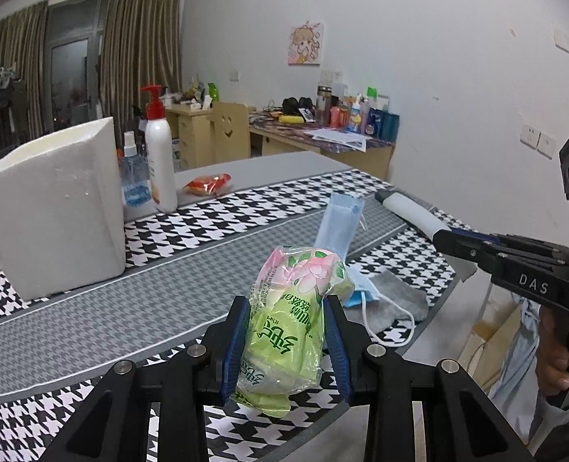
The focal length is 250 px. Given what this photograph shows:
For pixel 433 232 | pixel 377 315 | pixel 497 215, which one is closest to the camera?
pixel 433 232

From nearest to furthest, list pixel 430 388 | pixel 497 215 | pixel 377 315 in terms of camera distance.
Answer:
1. pixel 430 388
2. pixel 377 315
3. pixel 497 215

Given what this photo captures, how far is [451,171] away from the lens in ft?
3.132

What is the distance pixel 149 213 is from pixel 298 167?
0.359m

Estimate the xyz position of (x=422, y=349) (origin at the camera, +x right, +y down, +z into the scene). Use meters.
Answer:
(0.132, 0.114, 0.197)

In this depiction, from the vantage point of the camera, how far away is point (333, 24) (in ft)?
3.622

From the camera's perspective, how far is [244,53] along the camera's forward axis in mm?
1783

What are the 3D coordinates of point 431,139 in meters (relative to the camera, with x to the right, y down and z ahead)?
(0.685, -0.436, 0.985)

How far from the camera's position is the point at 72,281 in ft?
0.682

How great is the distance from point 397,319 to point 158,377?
9.09 inches

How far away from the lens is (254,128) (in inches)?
41.18

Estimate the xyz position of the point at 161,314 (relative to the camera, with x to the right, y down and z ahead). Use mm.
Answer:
(-118, 80, 212)

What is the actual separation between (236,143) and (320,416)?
1195mm

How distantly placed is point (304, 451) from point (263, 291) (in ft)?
0.407

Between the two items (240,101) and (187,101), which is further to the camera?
(187,101)

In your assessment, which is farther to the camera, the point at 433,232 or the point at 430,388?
the point at 433,232

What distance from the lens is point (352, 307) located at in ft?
0.705

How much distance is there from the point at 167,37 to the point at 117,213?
150.47 inches

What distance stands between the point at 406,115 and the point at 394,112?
0.067 m

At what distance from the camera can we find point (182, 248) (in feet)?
0.982

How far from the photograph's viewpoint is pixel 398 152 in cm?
114.2

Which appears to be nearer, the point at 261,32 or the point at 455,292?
the point at 455,292

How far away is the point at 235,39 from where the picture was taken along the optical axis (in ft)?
5.915
